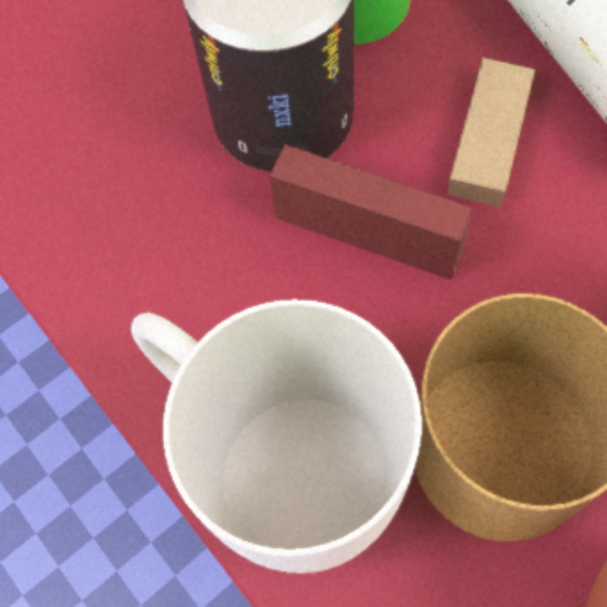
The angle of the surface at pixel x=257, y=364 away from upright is 3 degrees.
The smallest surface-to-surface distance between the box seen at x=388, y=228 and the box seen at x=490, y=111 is 1.0 in.
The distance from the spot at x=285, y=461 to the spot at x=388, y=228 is 4.4 in.
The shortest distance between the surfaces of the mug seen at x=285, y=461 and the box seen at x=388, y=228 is 2.8 in.
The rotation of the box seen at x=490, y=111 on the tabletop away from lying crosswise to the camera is 73 degrees.
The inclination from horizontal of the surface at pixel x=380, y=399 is 86 degrees.
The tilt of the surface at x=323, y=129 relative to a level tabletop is 90 degrees.
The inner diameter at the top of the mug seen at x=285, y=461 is 3.3 in.
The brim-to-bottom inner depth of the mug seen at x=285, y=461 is 3.9 in.
